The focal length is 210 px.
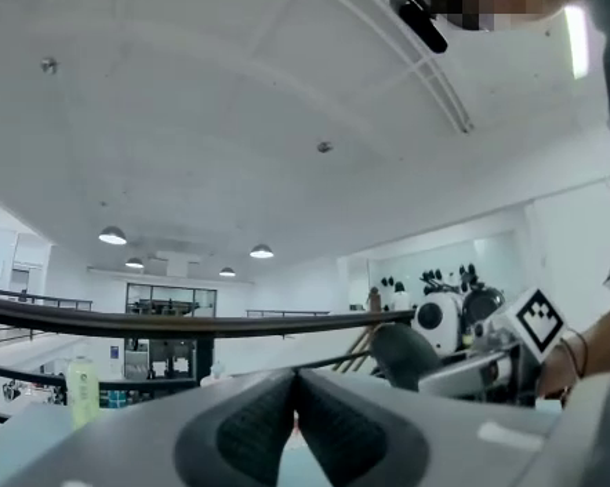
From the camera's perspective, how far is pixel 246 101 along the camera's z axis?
2.49 metres

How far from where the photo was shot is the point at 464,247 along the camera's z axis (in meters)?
4.21

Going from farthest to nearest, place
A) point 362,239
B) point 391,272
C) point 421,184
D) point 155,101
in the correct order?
1. point 391,272
2. point 362,239
3. point 421,184
4. point 155,101

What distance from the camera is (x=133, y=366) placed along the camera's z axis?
5165 millimetres

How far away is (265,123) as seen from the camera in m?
2.87

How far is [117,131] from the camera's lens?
2283mm

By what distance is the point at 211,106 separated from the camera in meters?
2.48

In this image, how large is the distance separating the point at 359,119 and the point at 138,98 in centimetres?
306.3

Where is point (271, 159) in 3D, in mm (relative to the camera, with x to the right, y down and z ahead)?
(-587, -1514, 3586)

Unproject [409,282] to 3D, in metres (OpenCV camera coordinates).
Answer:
(2.704, 0.956, 5.024)

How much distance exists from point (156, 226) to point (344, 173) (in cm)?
495.1

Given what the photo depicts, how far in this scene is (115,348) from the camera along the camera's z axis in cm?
486.7

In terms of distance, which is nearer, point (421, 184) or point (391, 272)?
point (421, 184)

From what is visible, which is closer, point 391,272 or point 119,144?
point 119,144

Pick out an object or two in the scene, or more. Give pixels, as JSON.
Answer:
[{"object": "dark case", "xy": [405, 353]}]

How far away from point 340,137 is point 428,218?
190.5 cm

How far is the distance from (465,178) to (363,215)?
1.89 metres

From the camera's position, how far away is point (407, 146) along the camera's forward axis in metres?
3.34
